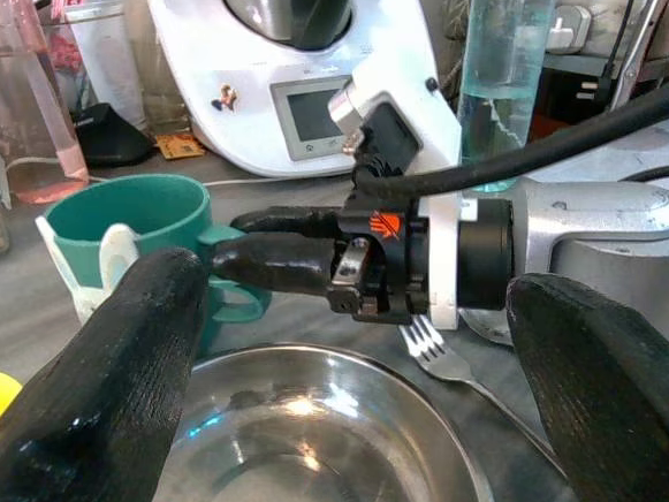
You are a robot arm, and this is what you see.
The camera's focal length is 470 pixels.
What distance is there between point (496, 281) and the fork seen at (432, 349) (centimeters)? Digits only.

10.1

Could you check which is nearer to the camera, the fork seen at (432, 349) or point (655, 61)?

fork seen at (432, 349)

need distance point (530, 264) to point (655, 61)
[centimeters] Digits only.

56.8

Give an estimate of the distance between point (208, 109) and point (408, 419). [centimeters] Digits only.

34.7

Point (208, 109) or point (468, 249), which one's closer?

point (468, 249)

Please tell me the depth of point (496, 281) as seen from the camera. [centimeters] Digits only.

17.9

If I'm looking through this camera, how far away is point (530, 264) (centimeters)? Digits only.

17.5

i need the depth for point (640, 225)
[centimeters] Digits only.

16.3

